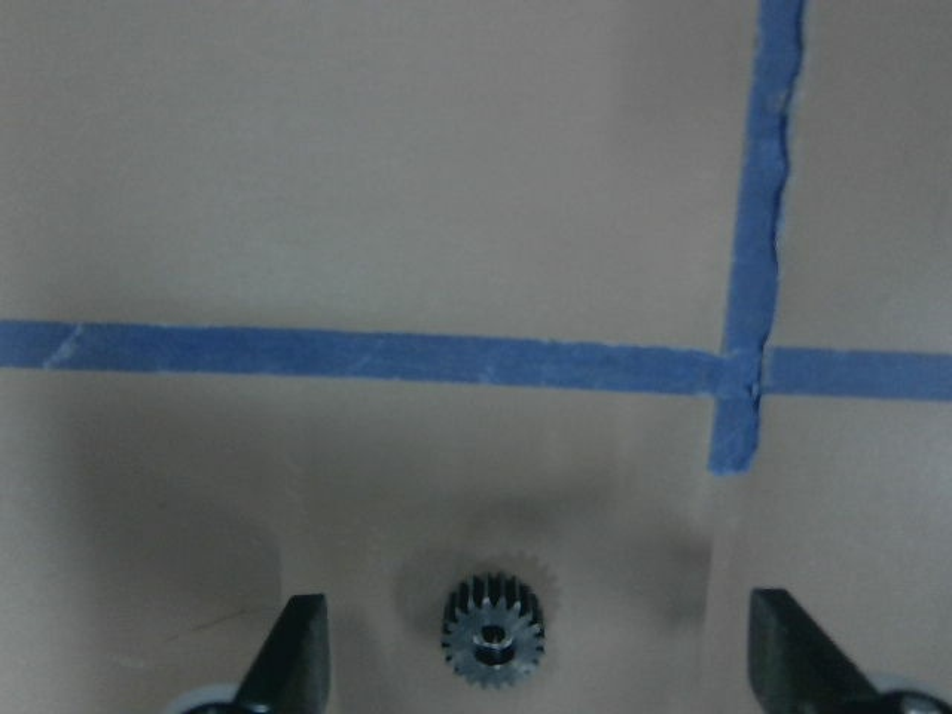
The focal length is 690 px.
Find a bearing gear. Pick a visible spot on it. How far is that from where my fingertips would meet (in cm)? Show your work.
Where the fingertips would meet: at (533, 607), depth ~ 16.0 cm
Bearing gear: at (494, 632), depth ~ 14.7 cm
Forward = object depth - fingertip depth = 14.7 - 16.0 = -1.3 cm
Right of the fingertips ~ -0.9 cm
Down from the fingertips ~ 0.1 cm
Straight-line distance = sqrt(forward**2 + right**2 + down**2) = sqrt((-1.3)**2 + (-0.9)**2 + 0.1**2) = 1.6 cm
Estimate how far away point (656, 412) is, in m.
0.144
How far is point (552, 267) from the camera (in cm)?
13.8
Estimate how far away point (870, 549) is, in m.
0.149
